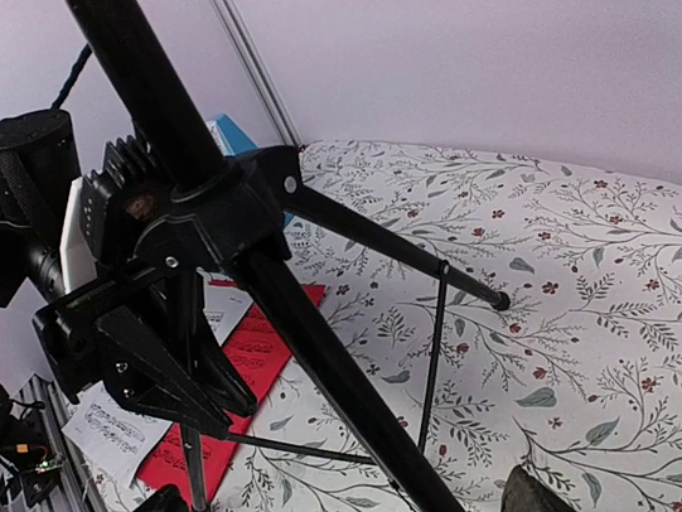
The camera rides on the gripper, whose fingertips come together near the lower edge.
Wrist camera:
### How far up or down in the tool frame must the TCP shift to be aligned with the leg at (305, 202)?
Up 4.7 cm.

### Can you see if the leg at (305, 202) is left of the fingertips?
Yes.

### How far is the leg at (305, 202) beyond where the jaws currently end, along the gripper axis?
10.2 cm.

